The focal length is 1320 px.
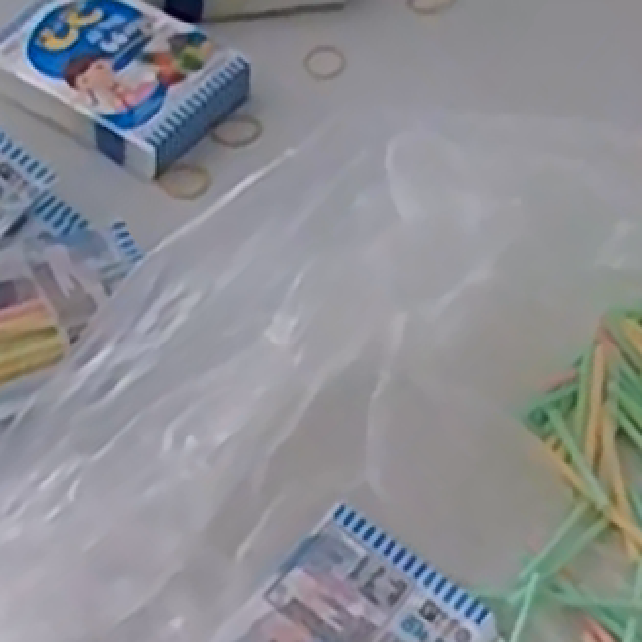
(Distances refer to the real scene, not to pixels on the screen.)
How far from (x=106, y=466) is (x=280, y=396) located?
63mm

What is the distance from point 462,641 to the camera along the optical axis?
1.419 ft

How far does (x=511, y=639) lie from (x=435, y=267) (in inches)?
5.00

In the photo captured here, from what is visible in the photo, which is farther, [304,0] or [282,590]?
[304,0]

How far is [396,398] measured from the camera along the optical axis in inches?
17.87

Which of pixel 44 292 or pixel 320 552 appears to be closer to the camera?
pixel 320 552

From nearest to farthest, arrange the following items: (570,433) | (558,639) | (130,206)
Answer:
(558,639) < (570,433) < (130,206)

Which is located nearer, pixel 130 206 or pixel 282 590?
pixel 282 590

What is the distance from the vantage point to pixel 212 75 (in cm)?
58.3

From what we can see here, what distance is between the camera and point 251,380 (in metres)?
0.456

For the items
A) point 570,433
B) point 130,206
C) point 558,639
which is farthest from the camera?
point 130,206

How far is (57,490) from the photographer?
1.492ft

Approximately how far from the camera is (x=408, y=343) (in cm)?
45.5

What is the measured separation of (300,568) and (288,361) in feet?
0.232

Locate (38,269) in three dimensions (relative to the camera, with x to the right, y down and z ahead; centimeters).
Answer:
(-11.0, -2.0, 52.0)

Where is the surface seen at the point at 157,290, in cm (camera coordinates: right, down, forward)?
(-5.9, -1.1, 48.4)

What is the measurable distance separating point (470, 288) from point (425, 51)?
21.2 cm

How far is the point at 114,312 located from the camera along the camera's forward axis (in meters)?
0.481

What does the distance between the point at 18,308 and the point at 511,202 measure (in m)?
0.193

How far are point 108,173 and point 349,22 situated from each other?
0.460ft

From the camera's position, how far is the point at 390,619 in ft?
1.448

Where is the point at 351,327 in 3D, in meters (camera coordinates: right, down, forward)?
(0.011, 0.002, 0.456)

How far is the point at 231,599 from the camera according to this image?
1.461 ft
